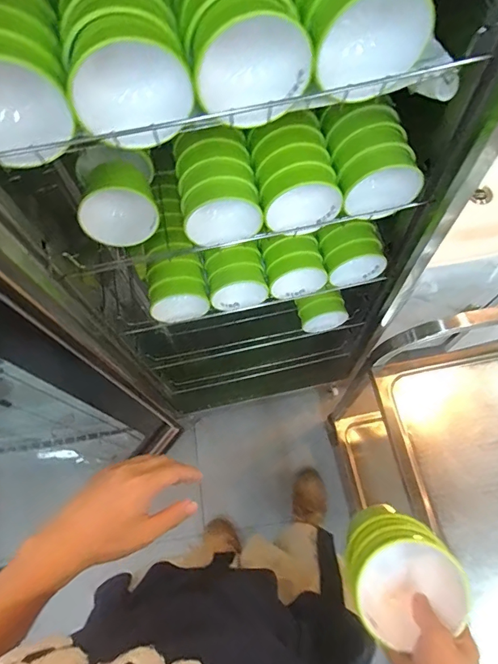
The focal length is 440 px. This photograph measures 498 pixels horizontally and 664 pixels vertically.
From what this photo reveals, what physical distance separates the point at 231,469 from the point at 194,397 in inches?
12.87

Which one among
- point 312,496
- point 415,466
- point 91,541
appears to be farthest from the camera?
point 312,496

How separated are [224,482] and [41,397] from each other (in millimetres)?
668

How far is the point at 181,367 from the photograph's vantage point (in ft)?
4.116

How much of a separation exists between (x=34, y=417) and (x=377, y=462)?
1.045m

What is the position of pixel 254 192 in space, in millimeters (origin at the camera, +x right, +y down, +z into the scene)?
(8, -197, 618)

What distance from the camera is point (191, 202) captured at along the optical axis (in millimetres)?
596

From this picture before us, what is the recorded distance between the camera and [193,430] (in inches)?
59.98

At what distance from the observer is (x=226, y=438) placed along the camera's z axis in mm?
1528

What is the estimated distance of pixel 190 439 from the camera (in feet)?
4.989

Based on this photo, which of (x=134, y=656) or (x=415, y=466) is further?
(x=415, y=466)

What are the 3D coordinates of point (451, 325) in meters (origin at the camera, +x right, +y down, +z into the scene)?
(0.332, -0.010, 0.718)

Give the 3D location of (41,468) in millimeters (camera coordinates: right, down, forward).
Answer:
(-755, 498, 1595)

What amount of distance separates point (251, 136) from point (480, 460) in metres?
0.684

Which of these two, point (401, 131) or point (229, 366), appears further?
point (229, 366)

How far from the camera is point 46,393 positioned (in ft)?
3.776

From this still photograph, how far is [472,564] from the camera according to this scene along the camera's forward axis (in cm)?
72.5

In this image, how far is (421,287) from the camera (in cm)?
104.6

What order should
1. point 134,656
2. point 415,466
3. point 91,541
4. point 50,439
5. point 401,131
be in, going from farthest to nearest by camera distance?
point 50,439 → point 415,466 → point 401,131 → point 91,541 → point 134,656

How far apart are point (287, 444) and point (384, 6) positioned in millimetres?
1300

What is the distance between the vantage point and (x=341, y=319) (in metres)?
1.050

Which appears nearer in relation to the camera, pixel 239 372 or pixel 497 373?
pixel 497 373

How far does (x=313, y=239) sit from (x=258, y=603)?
606 millimetres
